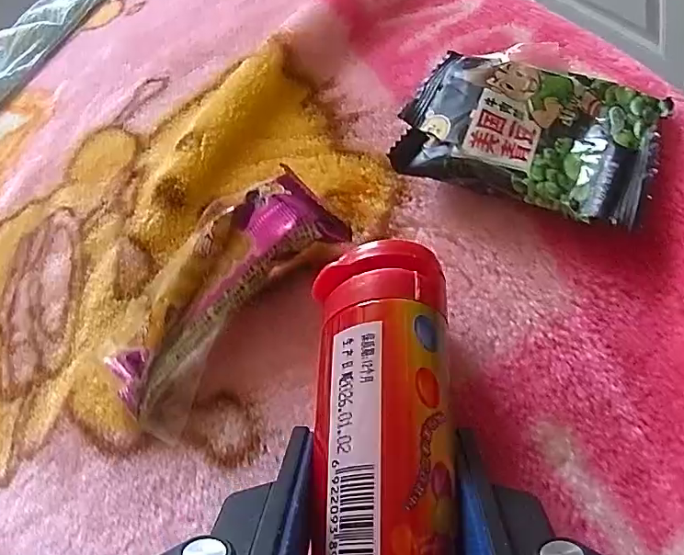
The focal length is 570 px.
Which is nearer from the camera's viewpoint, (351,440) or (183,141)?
(351,440)

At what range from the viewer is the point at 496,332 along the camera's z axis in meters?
0.134

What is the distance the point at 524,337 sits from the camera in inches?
5.14

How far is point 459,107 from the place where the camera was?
0.522 feet

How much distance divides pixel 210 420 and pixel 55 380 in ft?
0.243

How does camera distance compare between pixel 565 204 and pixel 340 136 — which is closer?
pixel 565 204

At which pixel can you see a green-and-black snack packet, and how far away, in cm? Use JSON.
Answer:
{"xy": [539, 136], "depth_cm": 15.0}

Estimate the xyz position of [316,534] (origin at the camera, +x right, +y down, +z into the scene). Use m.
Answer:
(-0.005, 0.048, 0.098)

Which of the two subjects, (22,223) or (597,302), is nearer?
(597,302)

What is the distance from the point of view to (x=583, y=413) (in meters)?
0.114

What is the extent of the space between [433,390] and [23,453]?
0.487 feet

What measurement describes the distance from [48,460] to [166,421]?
0.052 meters

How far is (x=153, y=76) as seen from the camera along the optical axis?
0.289 m

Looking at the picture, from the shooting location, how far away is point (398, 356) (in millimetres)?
109

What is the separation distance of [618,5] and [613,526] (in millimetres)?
925

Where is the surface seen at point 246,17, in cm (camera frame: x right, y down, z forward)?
(-5.5, -14.7, 29.2)

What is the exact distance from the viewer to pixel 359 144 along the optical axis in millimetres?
194

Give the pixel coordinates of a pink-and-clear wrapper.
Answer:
[227, 293]

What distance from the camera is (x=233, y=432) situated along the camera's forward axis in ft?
0.472

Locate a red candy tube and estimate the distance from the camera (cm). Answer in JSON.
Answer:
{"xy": [384, 440], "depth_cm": 10.0}
